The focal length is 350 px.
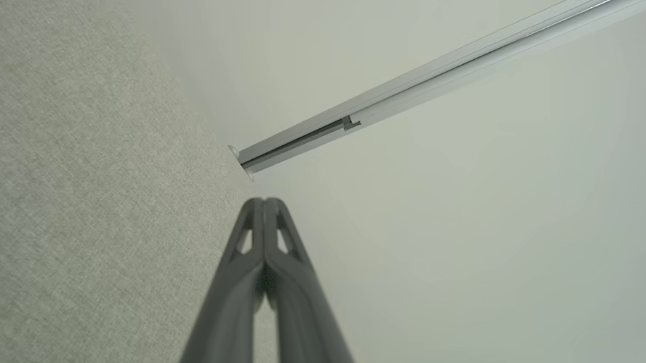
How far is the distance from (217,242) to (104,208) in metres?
0.11

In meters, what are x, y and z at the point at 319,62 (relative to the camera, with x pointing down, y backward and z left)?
(-0.226, -0.661, 0.007)

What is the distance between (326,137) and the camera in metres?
0.74

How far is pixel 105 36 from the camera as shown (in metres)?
0.27

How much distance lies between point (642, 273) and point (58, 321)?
45.29 inches

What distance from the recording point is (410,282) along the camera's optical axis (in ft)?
3.03

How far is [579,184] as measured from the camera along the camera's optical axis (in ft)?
2.54

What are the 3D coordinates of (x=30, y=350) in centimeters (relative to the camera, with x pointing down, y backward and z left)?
(7.6, -13.2, 12.9)

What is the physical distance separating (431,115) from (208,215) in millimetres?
542

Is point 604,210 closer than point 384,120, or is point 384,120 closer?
point 384,120

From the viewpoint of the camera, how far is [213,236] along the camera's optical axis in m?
0.29

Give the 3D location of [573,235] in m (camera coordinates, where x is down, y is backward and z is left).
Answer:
(0.120, -0.835, -0.553)

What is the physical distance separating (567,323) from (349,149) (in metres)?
0.76

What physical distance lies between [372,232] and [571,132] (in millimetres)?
438

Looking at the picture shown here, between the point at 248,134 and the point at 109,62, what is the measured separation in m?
0.48

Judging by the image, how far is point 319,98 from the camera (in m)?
0.69

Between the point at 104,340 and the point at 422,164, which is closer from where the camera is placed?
the point at 104,340

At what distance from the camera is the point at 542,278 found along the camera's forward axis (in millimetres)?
900

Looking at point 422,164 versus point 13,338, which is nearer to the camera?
point 13,338

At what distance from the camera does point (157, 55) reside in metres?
0.34

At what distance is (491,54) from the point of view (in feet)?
2.17

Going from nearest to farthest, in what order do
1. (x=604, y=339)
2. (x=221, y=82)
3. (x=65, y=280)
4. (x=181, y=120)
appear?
(x=65, y=280)
(x=181, y=120)
(x=221, y=82)
(x=604, y=339)

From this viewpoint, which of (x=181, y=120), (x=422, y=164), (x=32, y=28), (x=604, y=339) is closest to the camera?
(x=32, y=28)
